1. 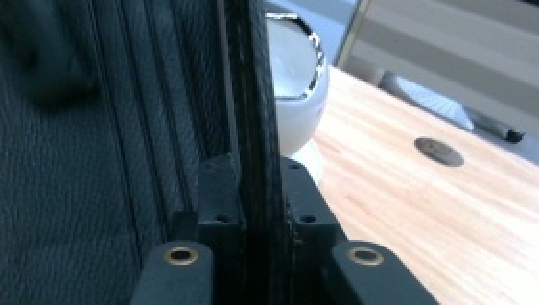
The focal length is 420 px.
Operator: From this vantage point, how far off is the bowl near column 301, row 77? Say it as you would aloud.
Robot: Twenty-six centimetres
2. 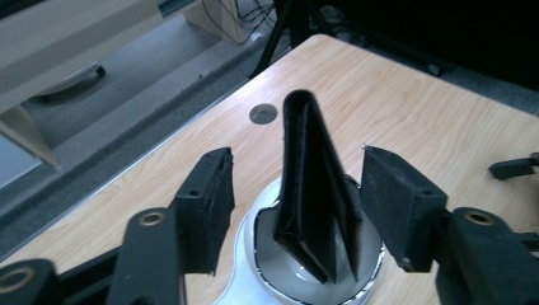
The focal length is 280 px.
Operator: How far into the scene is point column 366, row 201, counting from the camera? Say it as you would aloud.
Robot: Ten centimetres
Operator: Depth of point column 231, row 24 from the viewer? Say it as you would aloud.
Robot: One hundred sixty-one centimetres
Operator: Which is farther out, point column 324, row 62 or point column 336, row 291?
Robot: Point column 324, row 62
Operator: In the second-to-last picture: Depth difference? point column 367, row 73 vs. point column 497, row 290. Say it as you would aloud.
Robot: One hundred twenty-eight centimetres
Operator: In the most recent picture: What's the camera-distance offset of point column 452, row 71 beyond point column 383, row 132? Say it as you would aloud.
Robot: Eighty-eight centimetres
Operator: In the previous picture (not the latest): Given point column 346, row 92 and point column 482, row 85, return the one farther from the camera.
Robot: Point column 482, row 85
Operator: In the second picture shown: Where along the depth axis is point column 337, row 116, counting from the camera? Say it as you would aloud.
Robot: Forty-five centimetres
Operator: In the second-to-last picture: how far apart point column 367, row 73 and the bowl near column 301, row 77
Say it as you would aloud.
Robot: One hundred thirty-eight centimetres
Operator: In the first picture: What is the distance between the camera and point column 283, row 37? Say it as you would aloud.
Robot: Twenty-seven centimetres
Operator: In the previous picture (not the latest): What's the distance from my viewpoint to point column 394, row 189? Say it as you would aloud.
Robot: Thirty-six centimetres
